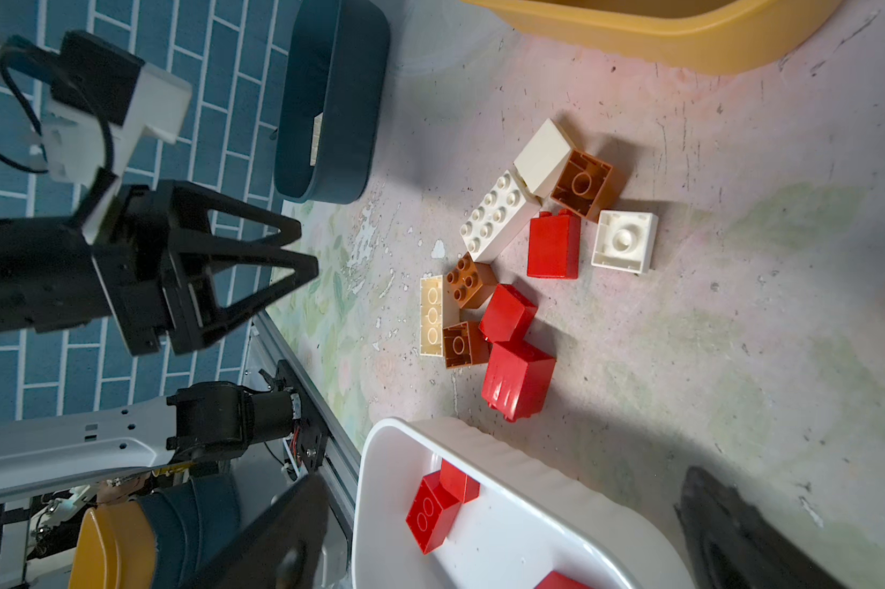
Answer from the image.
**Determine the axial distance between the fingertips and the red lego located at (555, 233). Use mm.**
About 165 mm.

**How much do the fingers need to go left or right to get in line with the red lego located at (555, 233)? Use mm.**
40 mm to the right.

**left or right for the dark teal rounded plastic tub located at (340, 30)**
Left.

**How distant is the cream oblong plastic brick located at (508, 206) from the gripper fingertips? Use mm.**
About 200 mm.

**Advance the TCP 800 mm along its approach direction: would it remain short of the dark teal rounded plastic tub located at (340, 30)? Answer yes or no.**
No.

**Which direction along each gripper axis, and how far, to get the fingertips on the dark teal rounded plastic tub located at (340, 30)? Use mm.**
163 mm to the left, 135 mm up and 384 mm forward.

